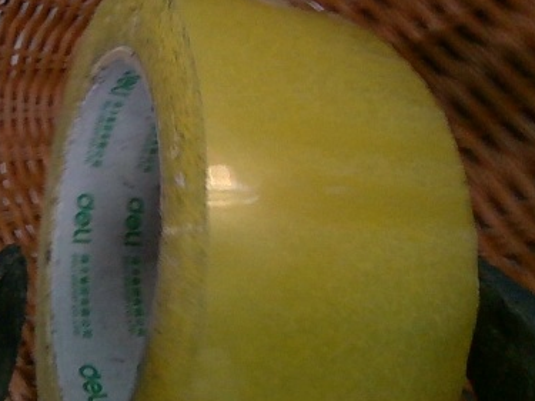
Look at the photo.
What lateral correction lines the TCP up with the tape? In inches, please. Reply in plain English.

The side offset from the fingertips to the tape works out to 0.2 inches to the right.

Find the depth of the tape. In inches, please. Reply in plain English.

The picture puts the tape at a depth of 2.8 inches.

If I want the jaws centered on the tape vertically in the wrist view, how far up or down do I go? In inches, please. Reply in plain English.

The tool-frame vertical offset from the gripper line to the tape comes out to 0.9 inches up.

